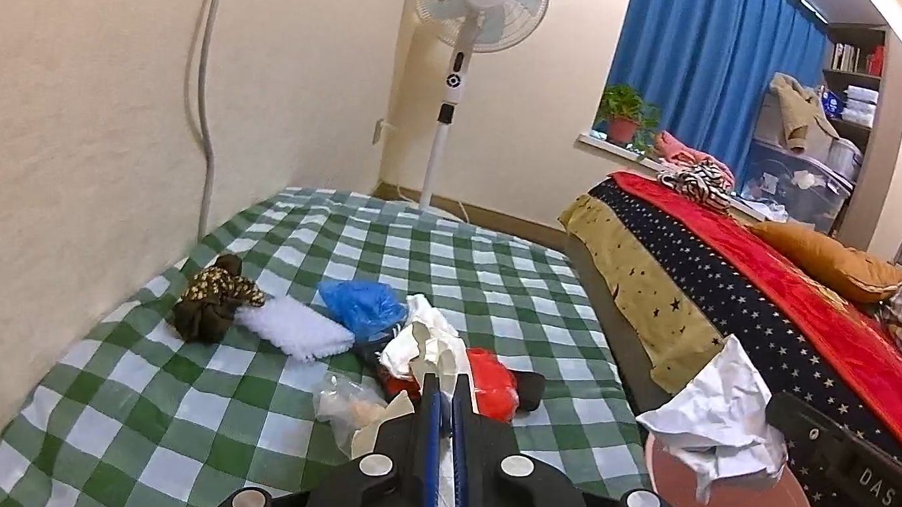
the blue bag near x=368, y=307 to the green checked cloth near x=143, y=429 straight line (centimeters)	20.4
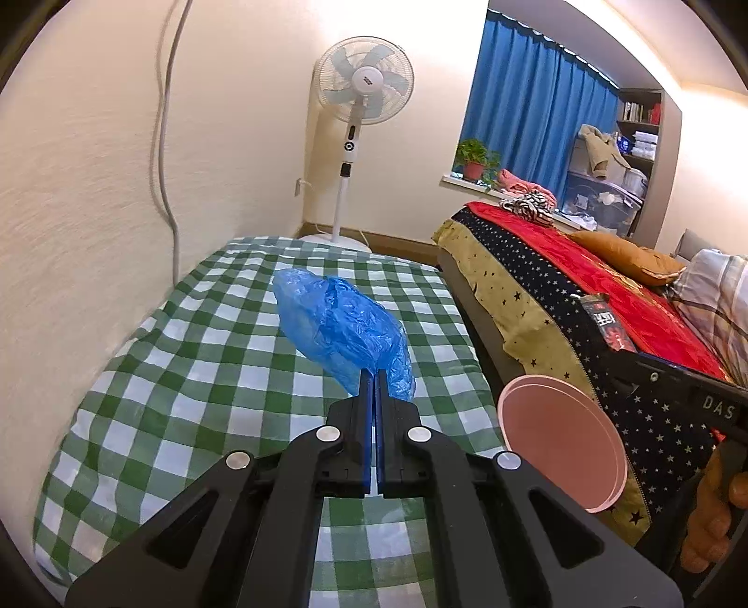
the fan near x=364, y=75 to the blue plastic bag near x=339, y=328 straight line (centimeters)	122.4
